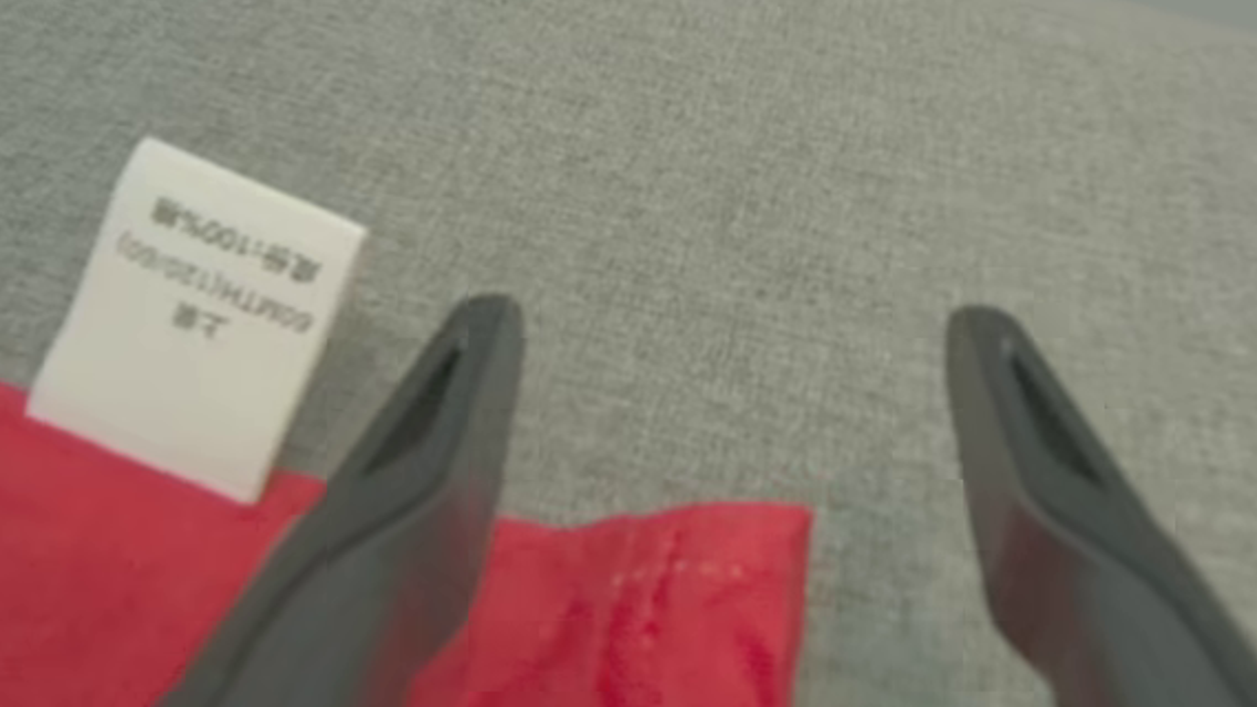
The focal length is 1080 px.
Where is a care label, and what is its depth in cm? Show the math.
Location: (202, 312)
Edge pixels: (138, 460), (255, 181)
Apparent size = sqrt((255 - 138)**2 + (460 - 181)**2) = 303 px
Actual size ~ 3.1 cm
Distance = focal length * actual size / apparent size = 1080 * 3.1 / 303 = 11.0 cm
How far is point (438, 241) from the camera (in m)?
0.14
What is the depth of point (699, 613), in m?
0.10
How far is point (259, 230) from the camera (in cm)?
10.8
